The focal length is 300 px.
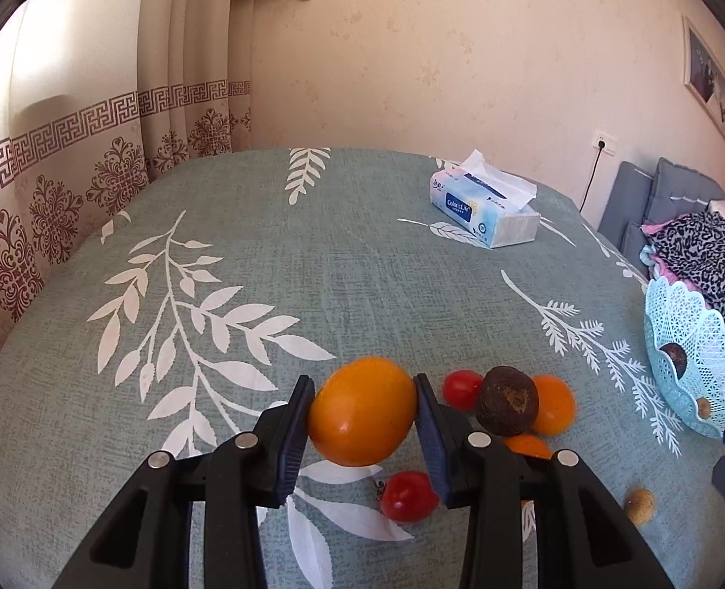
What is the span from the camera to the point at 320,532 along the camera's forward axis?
11.3 centimetres

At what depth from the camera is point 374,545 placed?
109mm

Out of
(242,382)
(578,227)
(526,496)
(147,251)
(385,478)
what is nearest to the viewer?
(526,496)

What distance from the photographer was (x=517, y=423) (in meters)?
0.14

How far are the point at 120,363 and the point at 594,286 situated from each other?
0.48 m

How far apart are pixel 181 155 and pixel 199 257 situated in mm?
398

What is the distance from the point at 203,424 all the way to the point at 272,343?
73 mm

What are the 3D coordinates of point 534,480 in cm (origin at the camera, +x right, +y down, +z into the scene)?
(4.7, 5.0, 6.1)

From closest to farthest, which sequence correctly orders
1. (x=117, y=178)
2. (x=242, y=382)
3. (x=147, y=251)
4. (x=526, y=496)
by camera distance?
(x=526, y=496) → (x=242, y=382) → (x=147, y=251) → (x=117, y=178)

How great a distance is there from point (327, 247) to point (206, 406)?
0.18 meters

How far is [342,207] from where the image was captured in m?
0.35

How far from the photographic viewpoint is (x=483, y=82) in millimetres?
864

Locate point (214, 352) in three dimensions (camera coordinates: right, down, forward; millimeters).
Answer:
(-101, 39, 187)

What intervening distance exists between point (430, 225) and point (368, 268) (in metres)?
0.12

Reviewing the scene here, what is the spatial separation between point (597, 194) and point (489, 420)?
1.62 meters

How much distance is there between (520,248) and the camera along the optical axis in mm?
329

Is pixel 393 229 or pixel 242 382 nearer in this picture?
pixel 242 382

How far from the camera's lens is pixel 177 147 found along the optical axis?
47.2 centimetres

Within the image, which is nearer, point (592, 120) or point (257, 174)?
point (257, 174)

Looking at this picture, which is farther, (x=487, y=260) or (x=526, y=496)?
(x=487, y=260)

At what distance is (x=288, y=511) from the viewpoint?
0.12 meters

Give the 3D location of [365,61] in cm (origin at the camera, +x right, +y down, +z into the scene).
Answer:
(1.0, -80.2, 82.1)

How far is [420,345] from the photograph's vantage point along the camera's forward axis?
0.21m
